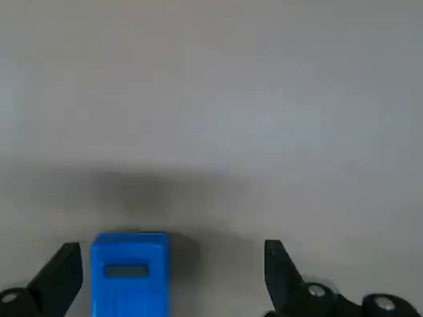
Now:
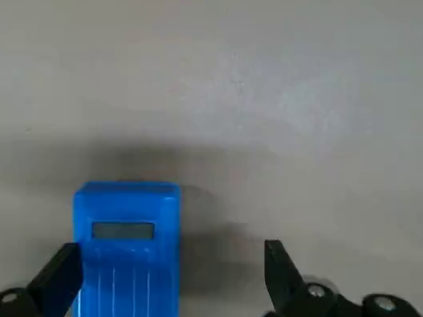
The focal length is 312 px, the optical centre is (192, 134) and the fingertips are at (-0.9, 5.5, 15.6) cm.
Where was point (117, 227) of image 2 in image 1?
[121, 268]
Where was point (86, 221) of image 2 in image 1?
[99, 265]
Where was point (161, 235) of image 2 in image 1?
[153, 273]
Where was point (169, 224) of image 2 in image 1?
[159, 265]
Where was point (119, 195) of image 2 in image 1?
[122, 245]
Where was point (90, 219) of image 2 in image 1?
[102, 263]
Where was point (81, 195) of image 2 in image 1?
[96, 246]
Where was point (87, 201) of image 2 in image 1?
[100, 250]
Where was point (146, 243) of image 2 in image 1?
[142, 280]
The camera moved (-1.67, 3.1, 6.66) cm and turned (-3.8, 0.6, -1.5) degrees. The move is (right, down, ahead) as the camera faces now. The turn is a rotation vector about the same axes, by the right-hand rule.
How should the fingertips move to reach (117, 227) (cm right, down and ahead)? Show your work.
In image 1: (121, 268)
Lens distortion: small
Corrected for the turn = (121, 268) rotated by (3.8, -0.6, 1.5) degrees = (116, 243)
Shift in y = 243 - 227 = 16 px
Pixels from centre = 243 - 134 = 109 px
Depth = (focal length × move down - pixels from centre × move ahead) / shift = (312 × 3.1 - 109 × 6.66) / 16 = (967.2 - 725.94) / 16 = 241.26 / 16 = 15.1 cm
Right of the camera = (x - centre x) × depth / focal length = (117 - 192) × 15.1 / 312 = -3.6 cm
Down from the camera = (y - centre y) × depth / focal length = (227 - 134) × 15.1 / 312 = 4.5 cm
From the fingertips = (right, down, depth) - fingertips = (-3.6, 4.5, 15.1) - (-0.9, 5.5, 15.6) = (-2.7, -1.0, -0.5) cm
Would closing now pinch that exact spot? maybe
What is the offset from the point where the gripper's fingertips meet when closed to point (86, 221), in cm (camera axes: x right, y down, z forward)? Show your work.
In image 1: (99, 265)
Lens distortion: small
Corrected for the turn = (99, 265) rotated by (3.8, -0.6, 1.5) degrees = (95, 239)
Shift in y = 239 - 221 = 18 px
Pixels from centre = 239 - 134 = 105 px
Depth = (focal length × move down - pixels from centre × move ahead) / shift = (312 × 3.1 - 105 × 6.66) / 18 = (967.2 - 699.3) / 18 = 267.9 / 18 = 14.9 cm
Right of the camera = (x - centre x) × depth / focal length = (86 - 192) × 14.9 / 312 = -5.1 cm
Down from the camera = (y - centre y) × depth / focal length = (221 - 134) × 14.9 / 312 = 4.2 cm
From the fingertips = (right, down, depth) - fingertips = (-5.1, 4.2, 14.9) - (-0.9, 5.5, 15.6) = (-4.2, -1.3, -0.7) cm
Would closing now pinch that exact spot? maybe
